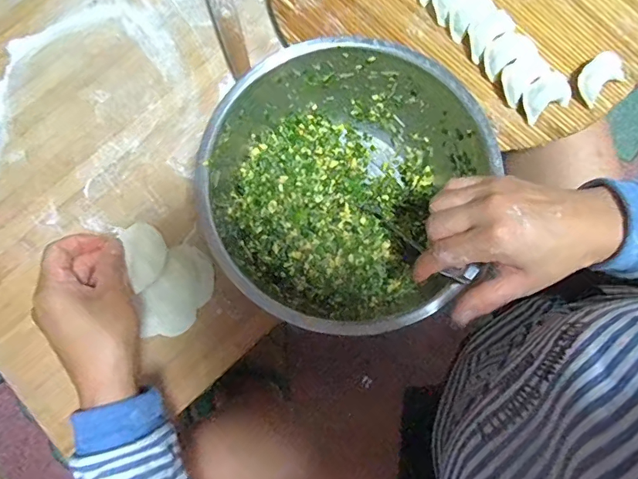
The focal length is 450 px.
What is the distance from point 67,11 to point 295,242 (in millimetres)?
375

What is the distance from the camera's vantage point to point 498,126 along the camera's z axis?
0.470 meters

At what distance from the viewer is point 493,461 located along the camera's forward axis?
27.0cm

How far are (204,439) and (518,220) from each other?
35.3cm

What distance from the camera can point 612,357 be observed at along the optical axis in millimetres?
258

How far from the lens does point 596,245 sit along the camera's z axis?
0.316m

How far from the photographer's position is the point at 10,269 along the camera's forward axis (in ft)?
1.492

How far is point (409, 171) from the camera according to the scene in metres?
0.457

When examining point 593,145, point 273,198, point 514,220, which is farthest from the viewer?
point 593,145

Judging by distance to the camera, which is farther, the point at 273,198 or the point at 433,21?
the point at 433,21

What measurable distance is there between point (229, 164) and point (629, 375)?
349mm

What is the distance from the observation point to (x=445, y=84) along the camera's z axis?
0.392 meters

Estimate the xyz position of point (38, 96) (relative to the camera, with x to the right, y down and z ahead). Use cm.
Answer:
(-29.7, -15.1, 48.1)

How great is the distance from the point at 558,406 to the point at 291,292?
0.220 meters

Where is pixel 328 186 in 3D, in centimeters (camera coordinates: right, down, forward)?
(0.9, -5.2, 44.5)

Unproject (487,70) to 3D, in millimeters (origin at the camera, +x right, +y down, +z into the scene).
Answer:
(175, -175, 470)

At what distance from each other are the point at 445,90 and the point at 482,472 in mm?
297

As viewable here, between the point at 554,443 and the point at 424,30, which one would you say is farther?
the point at 424,30

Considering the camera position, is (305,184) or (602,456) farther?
(305,184)

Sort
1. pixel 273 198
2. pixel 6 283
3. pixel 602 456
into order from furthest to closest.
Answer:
pixel 6 283, pixel 273 198, pixel 602 456

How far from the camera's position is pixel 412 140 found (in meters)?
0.456

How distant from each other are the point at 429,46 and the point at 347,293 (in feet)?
0.913

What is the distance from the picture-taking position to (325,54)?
400mm
